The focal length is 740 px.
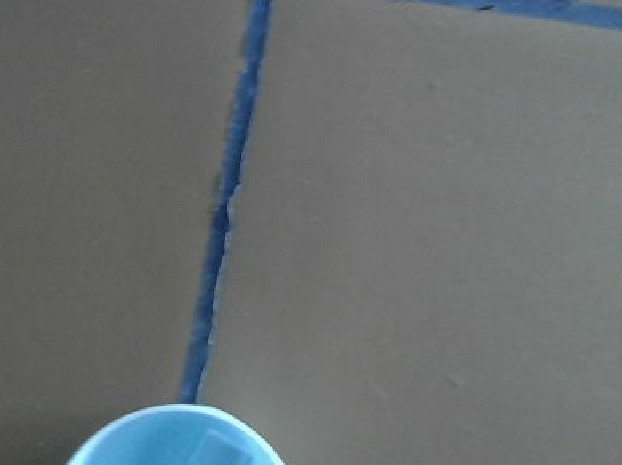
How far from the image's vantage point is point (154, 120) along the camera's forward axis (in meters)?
0.32

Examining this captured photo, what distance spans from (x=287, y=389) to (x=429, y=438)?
0.203 ft

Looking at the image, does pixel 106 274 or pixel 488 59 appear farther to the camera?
pixel 488 59

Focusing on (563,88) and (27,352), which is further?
(563,88)

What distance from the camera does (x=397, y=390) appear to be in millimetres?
311

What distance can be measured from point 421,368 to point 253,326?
2.83 inches

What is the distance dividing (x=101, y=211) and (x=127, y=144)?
0.03 m

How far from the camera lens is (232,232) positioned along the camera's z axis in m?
0.31

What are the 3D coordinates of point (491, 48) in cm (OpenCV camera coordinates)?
(7.8, -8.0, 32.8)

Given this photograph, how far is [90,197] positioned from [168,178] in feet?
0.11

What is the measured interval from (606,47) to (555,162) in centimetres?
5.6

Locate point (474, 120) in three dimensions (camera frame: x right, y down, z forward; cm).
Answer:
(6.9, -4.8, 32.5)

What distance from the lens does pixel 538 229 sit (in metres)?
0.32

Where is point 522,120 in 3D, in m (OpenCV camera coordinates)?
(0.090, -0.048, 0.326)

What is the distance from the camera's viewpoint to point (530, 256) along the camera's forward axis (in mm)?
320

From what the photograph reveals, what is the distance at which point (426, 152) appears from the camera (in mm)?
322

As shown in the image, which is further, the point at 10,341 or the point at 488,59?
the point at 488,59

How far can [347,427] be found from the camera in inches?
12.10

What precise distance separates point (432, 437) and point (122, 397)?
0.424 feet

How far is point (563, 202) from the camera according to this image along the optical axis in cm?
32.4

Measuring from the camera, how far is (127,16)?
0.32 meters
